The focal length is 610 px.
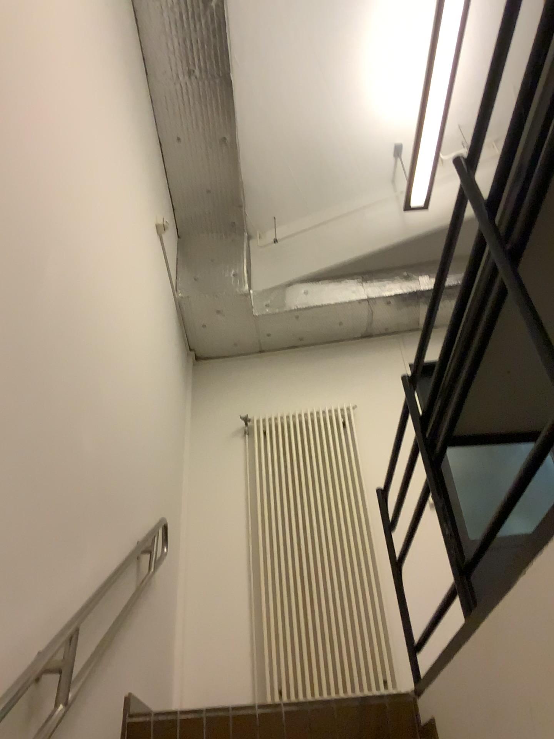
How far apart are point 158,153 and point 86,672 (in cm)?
326

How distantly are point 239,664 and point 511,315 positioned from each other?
2.76 m

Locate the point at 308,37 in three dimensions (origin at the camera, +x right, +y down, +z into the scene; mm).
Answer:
(224, -2198, 4133)

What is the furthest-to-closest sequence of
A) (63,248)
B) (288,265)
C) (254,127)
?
(288,265) > (254,127) > (63,248)

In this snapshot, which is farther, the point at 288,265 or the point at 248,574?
the point at 288,265

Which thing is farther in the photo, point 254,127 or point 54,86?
point 254,127

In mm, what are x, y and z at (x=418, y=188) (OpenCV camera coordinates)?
(976, -1194, 4176)

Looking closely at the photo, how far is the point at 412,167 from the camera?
410cm

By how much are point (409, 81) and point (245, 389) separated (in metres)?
2.60

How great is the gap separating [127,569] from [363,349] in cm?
290

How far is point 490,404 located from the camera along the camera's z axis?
7.22 feet

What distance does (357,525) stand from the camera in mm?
3984

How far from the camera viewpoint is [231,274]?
15.4 feet

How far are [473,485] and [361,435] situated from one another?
0.87m

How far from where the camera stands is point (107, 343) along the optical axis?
8.30ft

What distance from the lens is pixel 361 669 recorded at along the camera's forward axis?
345cm

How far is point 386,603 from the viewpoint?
12.0 feet

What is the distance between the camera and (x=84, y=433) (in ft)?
7.06

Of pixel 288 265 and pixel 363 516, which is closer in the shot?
pixel 363 516

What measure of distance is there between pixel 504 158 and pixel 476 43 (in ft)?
10.9

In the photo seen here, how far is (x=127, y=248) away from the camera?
121 inches

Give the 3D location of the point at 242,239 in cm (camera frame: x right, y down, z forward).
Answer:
(-27, -98, 490)

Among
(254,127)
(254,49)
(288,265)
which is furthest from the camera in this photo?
(288,265)
